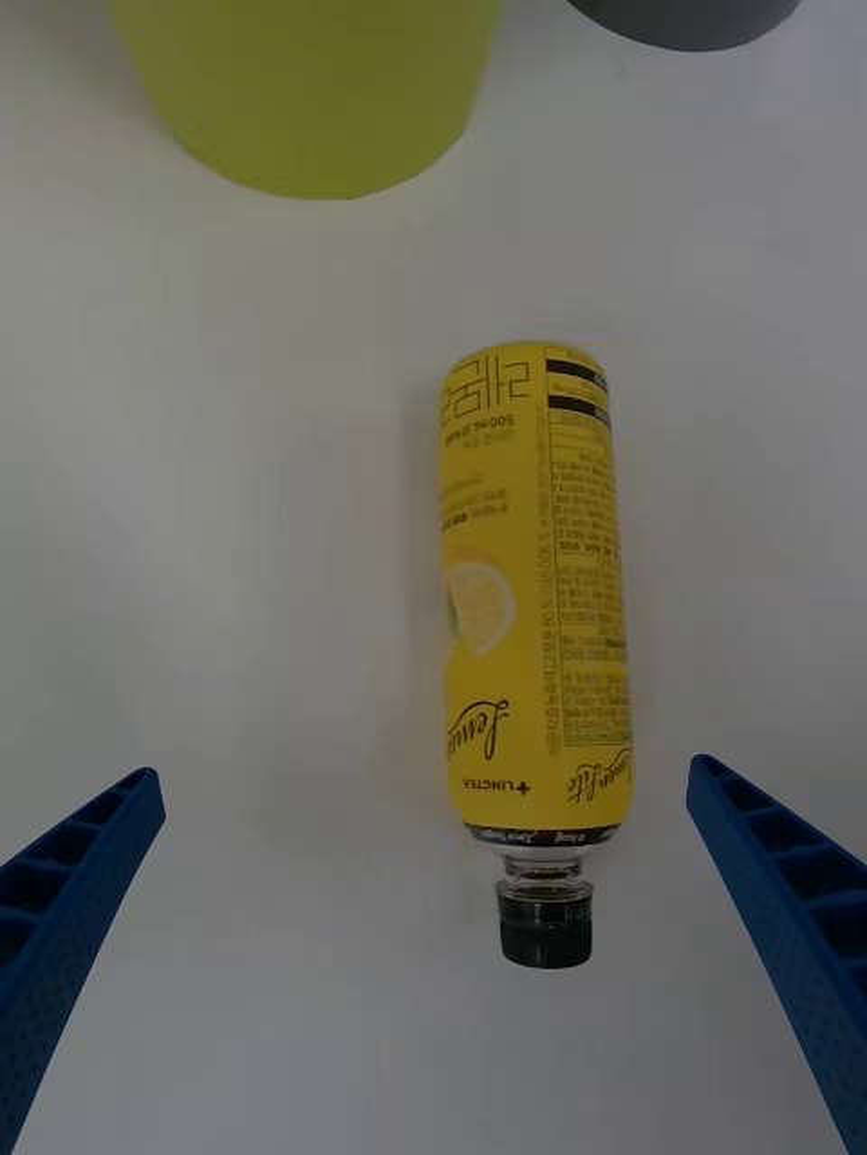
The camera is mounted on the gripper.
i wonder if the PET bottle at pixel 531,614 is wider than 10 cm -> no
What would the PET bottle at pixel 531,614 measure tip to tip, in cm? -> 20.4 cm
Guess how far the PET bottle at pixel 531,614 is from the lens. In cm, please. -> 22.5 cm
